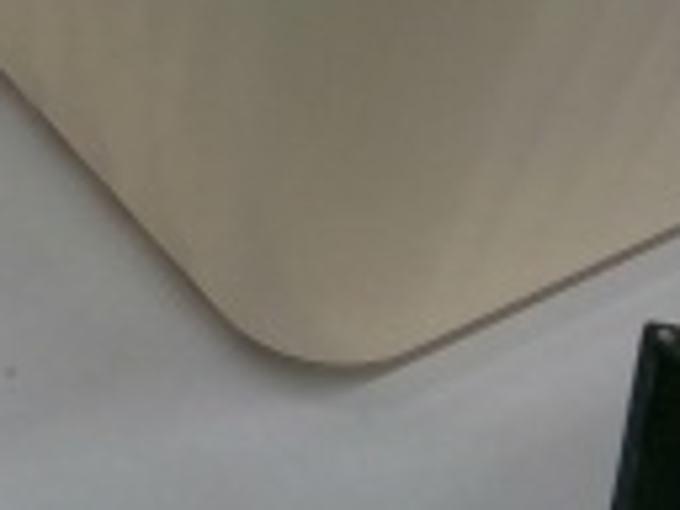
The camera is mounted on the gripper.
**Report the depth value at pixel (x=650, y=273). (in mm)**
Somewhere near 338 mm.

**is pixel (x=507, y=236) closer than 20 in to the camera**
Yes.

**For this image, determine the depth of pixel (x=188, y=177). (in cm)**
The depth is 27.7 cm.

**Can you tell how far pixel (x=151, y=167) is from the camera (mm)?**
Around 288 mm.

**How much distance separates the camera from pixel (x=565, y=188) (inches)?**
Estimated at 11.1 in.

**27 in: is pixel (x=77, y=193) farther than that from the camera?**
No.

